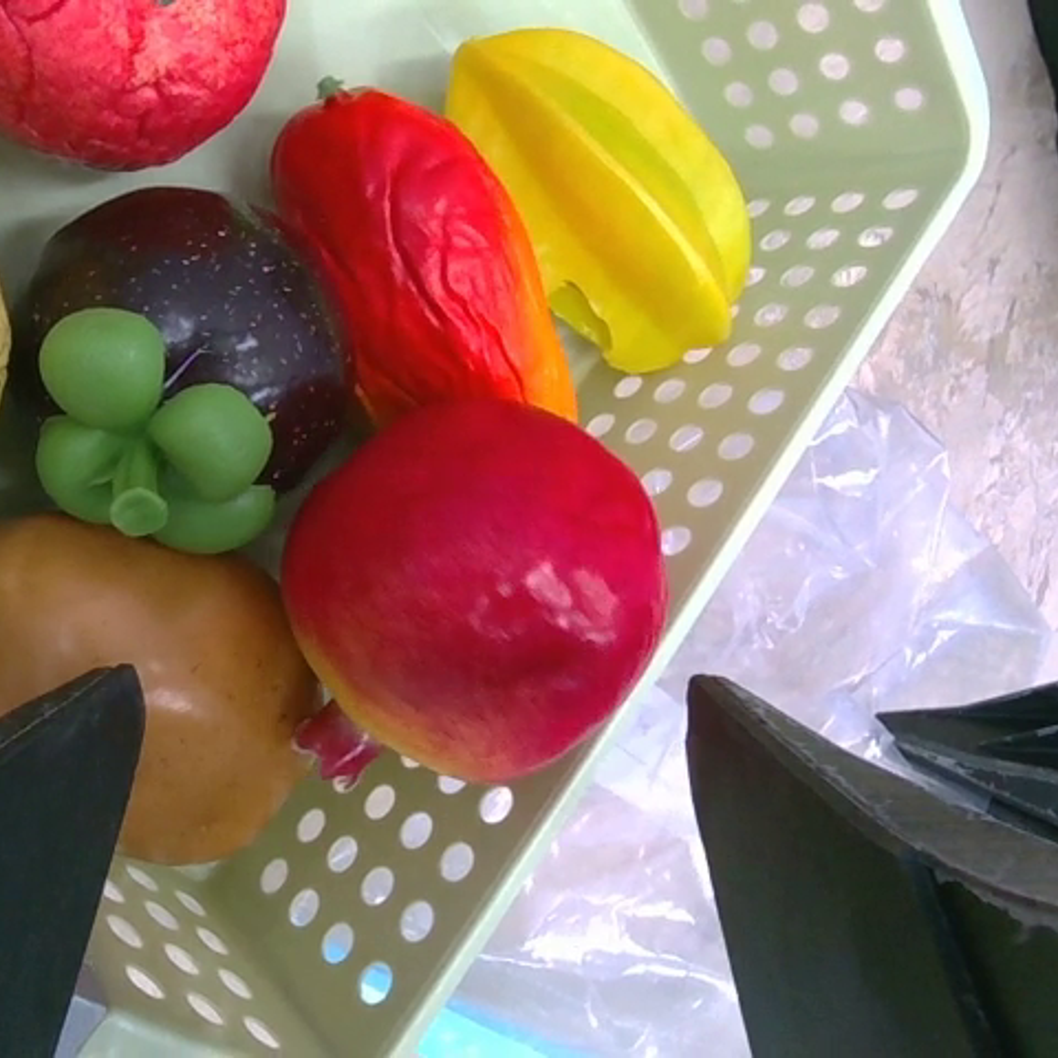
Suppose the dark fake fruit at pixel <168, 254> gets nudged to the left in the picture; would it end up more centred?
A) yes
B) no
B)
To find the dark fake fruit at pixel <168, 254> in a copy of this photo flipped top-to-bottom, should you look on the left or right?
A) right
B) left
B)
